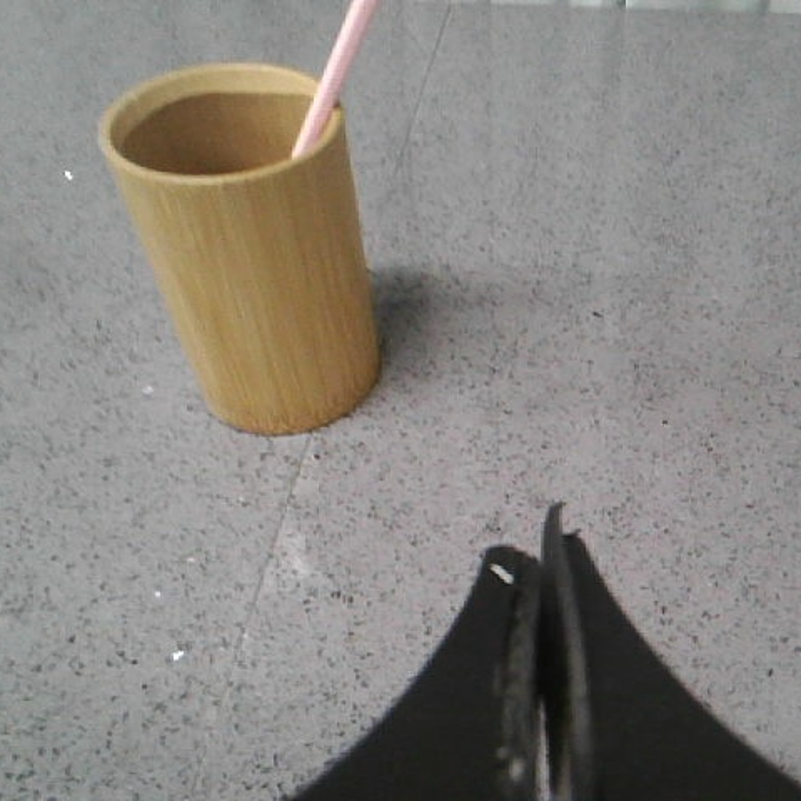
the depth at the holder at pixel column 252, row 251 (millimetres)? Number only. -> 288
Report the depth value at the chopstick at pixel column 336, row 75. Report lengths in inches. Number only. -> 11.4
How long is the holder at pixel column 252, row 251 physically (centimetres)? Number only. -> 15.0
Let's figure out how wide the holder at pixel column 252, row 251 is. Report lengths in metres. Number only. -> 0.079
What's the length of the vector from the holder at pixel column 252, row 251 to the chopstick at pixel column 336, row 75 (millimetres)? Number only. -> 68
